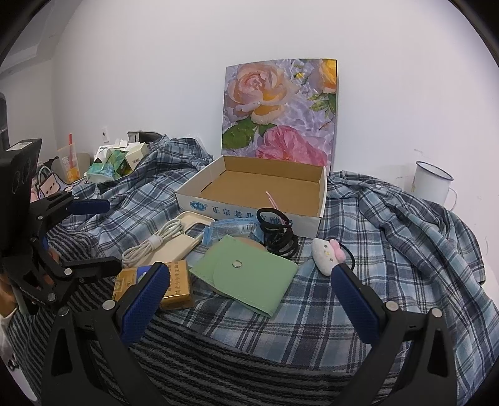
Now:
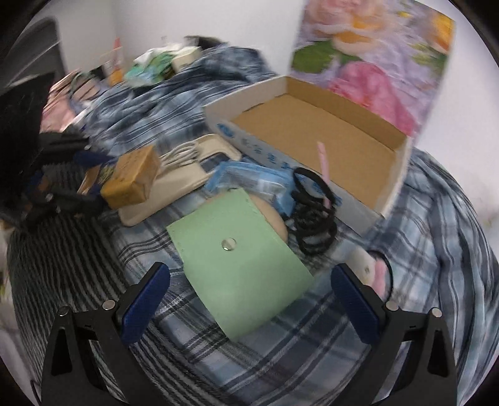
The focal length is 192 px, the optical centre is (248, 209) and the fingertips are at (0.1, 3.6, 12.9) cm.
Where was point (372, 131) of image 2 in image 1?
[298, 176]
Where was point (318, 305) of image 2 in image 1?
[309, 283]
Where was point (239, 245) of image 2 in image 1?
[244, 262]
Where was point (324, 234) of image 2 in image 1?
[290, 242]
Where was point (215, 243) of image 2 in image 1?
[228, 267]
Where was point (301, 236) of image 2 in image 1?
[277, 249]
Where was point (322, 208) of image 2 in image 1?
[283, 228]
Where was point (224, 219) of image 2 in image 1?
[227, 253]
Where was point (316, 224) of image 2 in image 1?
[282, 239]
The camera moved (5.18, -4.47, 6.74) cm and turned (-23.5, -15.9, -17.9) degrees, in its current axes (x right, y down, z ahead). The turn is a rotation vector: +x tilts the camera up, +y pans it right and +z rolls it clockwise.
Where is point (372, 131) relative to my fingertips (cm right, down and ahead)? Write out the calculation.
In image 1: (298, 176)
Lens distortion: too large to triangulate
Estimated depth ≈ 23.2 cm
Right of the camera ≈ 19.0 cm
Down from the camera ≈ -11.9 cm
Offset = (right, down, depth) - fingertips = (19.0, -11.9, 23.2) - (0.1, 3.6, 12.9) = (18.9, -15.5, 10.3) cm
Between the fingers? no
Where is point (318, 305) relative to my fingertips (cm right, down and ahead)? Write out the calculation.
In image 1: (309, 283)
Lens distortion: large, but it mostly cancels out here
Without the rotation = (309, 283) rotated by (23.5, 15.9, 17.9) degrees = (350, 229)
Parallax in y = 229 - 305 = -76 px
Pixels from centre = 229 - 209 = 20 px
Depth = (focal length · move down - pixels from centre · move ahead) / parallax = (192 · (-4.47) - 20 · 6.74) / (-76) = (-858.24 - 134.8) / (-76) = -993.04 / (-76) = 13.1 cm
Right of the camera ≈ 5.5 cm
Down from the camera ≈ 7.6 cm
Offset = (right, down, depth) - fingertips = (5.5, 7.6, 13.1) - (0.1, 3.6, 12.9) = (5.4, 4.0, 0.2) cm
Between the fingers? no
